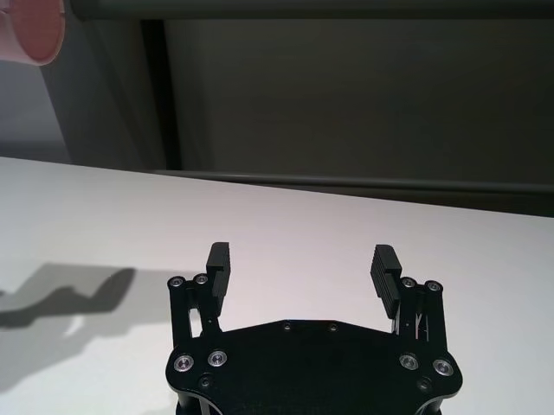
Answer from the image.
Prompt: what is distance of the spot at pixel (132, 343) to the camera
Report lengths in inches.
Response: 10.1 in

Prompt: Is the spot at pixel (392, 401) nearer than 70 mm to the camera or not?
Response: no

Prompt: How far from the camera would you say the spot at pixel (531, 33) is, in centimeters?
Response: 73.7 cm

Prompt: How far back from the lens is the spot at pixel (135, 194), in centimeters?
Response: 46.1 cm

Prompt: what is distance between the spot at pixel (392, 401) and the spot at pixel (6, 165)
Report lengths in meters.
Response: 0.673 m

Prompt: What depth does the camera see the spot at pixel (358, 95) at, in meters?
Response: 0.846 m

